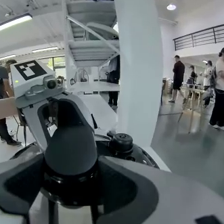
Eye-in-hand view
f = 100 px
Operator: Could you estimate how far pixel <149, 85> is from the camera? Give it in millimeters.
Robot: 733 millimeters
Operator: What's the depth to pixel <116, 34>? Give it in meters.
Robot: 0.912 meters
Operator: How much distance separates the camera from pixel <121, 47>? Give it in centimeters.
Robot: 74.8 centimeters
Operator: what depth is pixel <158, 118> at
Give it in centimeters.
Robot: 280.3 centimeters
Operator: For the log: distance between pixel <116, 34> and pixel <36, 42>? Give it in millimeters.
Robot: 4124 millimeters
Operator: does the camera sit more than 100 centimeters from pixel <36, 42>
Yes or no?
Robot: Yes
